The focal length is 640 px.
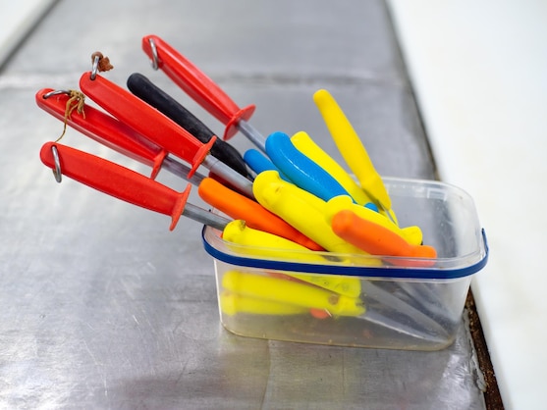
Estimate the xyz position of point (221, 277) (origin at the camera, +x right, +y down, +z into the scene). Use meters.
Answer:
(-0.04, 0.05, 0.45)

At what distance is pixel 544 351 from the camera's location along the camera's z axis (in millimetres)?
455

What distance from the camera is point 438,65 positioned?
83 centimetres

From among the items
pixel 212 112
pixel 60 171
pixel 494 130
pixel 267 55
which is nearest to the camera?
pixel 60 171

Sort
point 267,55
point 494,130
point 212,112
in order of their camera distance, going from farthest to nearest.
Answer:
point 267,55 → point 494,130 → point 212,112

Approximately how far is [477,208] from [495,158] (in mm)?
93

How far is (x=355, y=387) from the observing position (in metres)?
0.44

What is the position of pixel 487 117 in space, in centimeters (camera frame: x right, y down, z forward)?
(24, -10, 72)

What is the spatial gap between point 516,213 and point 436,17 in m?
0.47

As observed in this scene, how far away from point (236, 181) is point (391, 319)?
5.8 inches

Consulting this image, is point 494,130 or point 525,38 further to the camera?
point 525,38

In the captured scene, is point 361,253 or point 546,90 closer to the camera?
point 361,253

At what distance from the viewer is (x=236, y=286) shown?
0.45 m

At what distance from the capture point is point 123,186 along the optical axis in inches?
16.0

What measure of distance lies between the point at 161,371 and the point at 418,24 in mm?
685

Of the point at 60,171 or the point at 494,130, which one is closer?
the point at 60,171

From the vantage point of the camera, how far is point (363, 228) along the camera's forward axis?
0.38m

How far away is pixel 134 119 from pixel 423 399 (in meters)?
0.27

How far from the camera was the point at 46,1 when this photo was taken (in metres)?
1.00

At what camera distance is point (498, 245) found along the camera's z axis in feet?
1.79

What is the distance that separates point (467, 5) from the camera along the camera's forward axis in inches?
39.2

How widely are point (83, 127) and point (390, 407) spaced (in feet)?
0.90

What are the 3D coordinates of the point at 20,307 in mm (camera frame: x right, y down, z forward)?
(-199, 80, 498)
